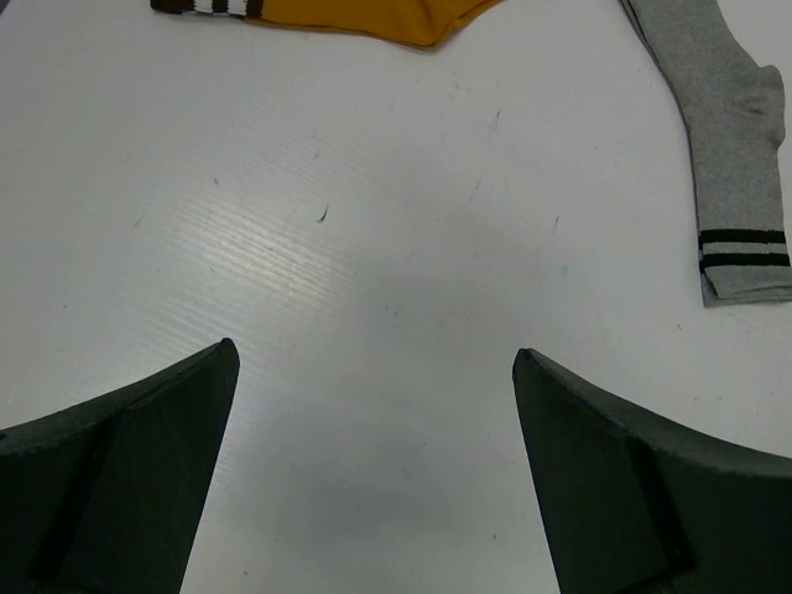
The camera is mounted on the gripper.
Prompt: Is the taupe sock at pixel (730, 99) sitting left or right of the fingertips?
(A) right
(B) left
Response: A

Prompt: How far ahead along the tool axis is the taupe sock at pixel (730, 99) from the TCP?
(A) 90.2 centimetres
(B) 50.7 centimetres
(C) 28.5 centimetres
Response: C

